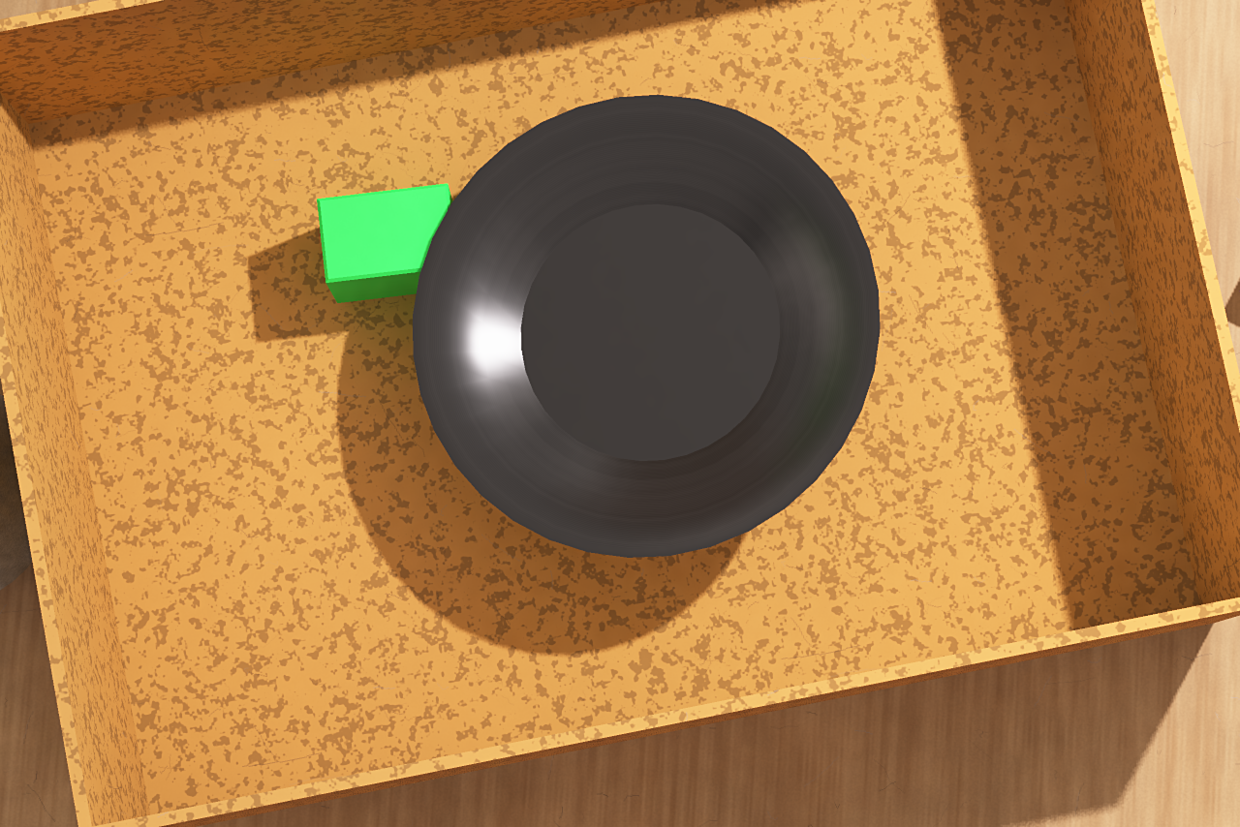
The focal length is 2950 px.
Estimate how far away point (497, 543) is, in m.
1.03
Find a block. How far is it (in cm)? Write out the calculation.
Position in the image: (379, 239)
Edges: (323, 251), (431, 238)
Size in pixels = √((431 − 323)² + (251 − 238)²) = 109 px
Real size ≈ 3.7 cm
Depth = focal length × real size / size in pixels = 2950 × 3.7 / 109 = 100.1 cm
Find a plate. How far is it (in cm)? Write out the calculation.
Position in the image: (646, 325)
Edges: (472, 483), (820, 168)
Size in pixels = √((820 − 472)² + (483 − 168)²) = 469 px
Real size ≈ 15.7 cm
Depth = focal length × real size / size in pixels = 2950 × 15.7 / 469 = 98.8 cm
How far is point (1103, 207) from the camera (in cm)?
104.8
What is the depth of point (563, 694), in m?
1.02
